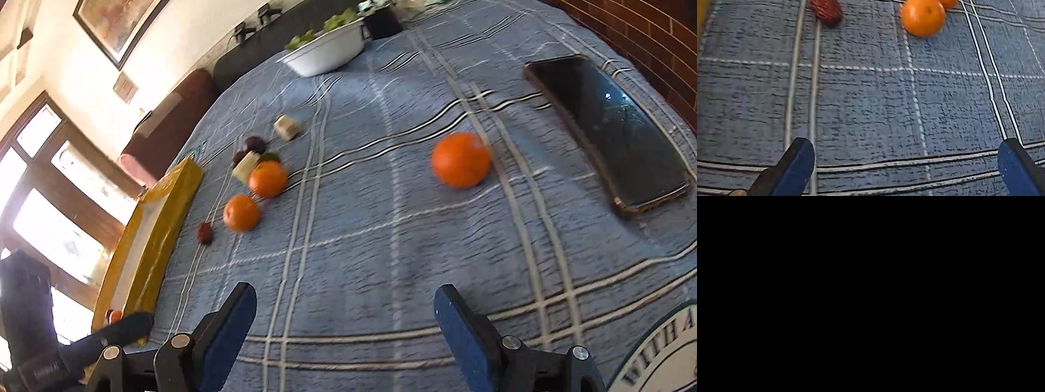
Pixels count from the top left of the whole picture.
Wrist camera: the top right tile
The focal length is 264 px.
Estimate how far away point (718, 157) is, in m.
0.113
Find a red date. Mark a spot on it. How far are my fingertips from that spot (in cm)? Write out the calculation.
Where the fingertips would meet: at (906, 137), depth ~ 13.1 cm
Red date: at (827, 8), depth ~ 18.0 cm
Forward = object depth - fingertip depth = 18.0 - 13.1 = 4.9 cm
Right of the fingertips ~ -5.7 cm
Down from the fingertips ~ -7.8 cm
Total distance = sqrt(forward**2 + right**2 + down**2) = sqrt(4.9**2 + (-5.7)**2 + (-7.8)**2) = 10.8 cm
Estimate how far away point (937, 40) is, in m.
0.222
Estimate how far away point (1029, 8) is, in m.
0.312
